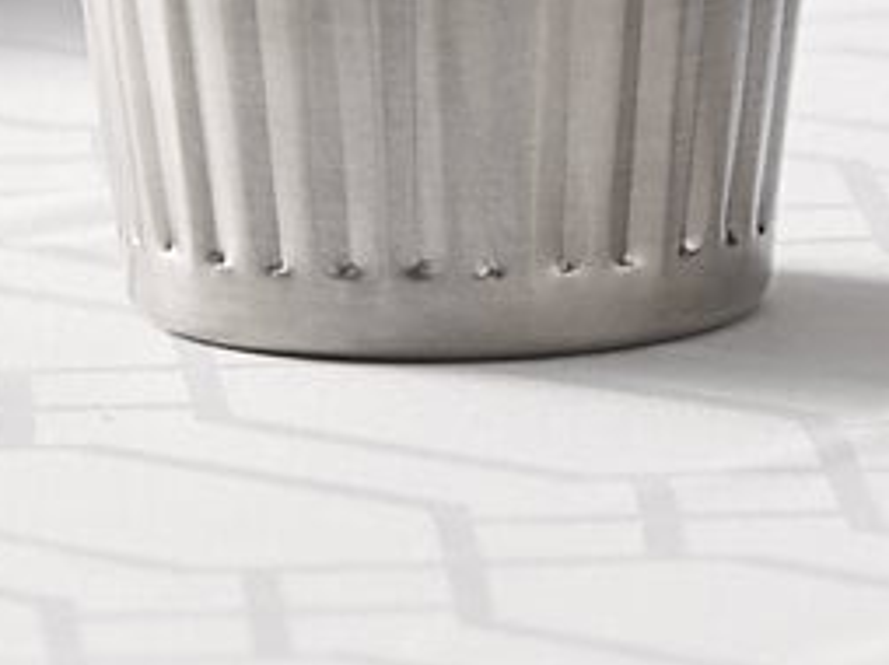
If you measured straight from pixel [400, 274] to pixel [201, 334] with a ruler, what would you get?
0.05 metres

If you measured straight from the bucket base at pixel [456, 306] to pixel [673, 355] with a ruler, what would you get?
0.05 metres

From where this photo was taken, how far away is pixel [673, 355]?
1.30 metres

